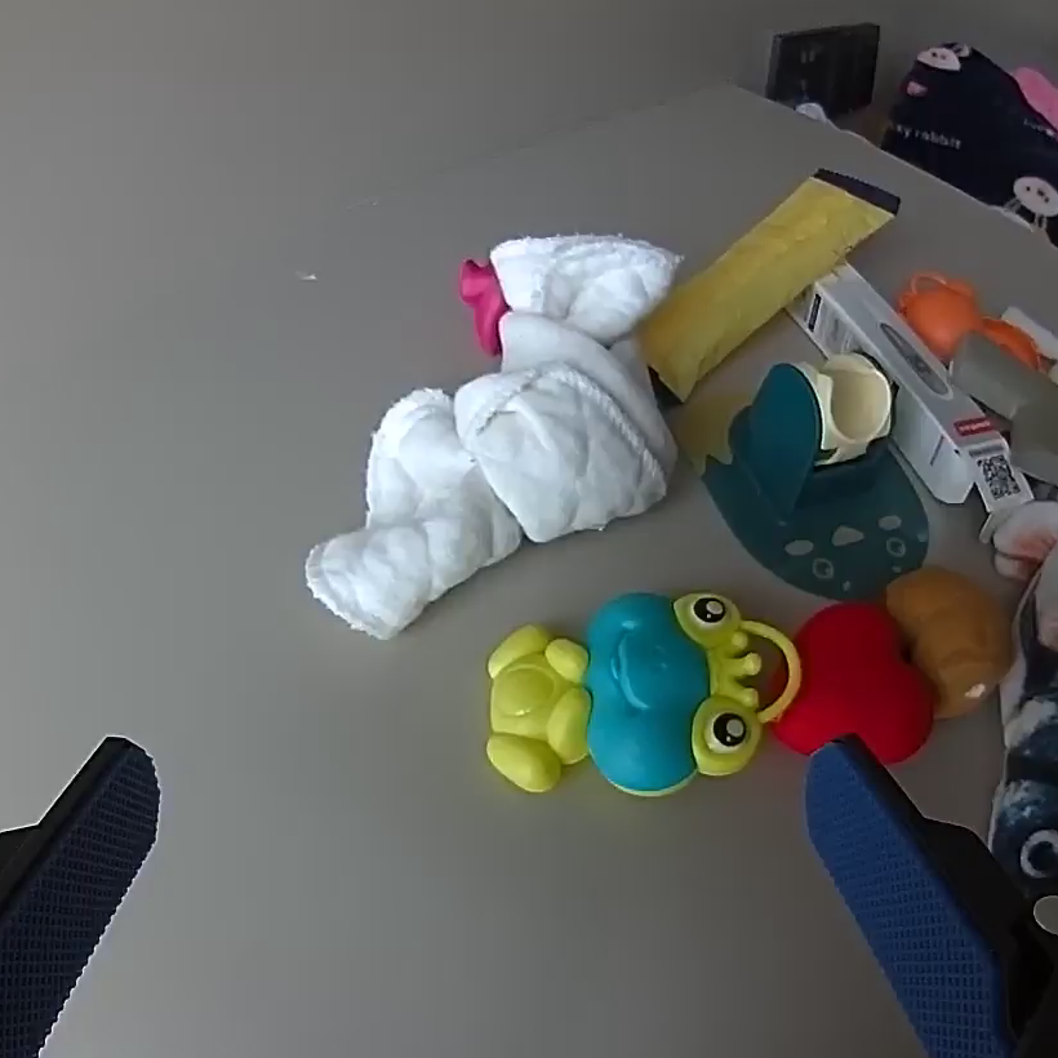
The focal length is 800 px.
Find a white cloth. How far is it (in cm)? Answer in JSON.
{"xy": [551, 445], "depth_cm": 21.8}
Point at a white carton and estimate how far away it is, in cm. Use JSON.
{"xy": [946, 434], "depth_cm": 24.2}
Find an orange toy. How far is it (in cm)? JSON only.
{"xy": [938, 306], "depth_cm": 28.6}
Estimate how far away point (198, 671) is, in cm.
22.6
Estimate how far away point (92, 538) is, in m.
0.260
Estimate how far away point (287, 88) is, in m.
0.318
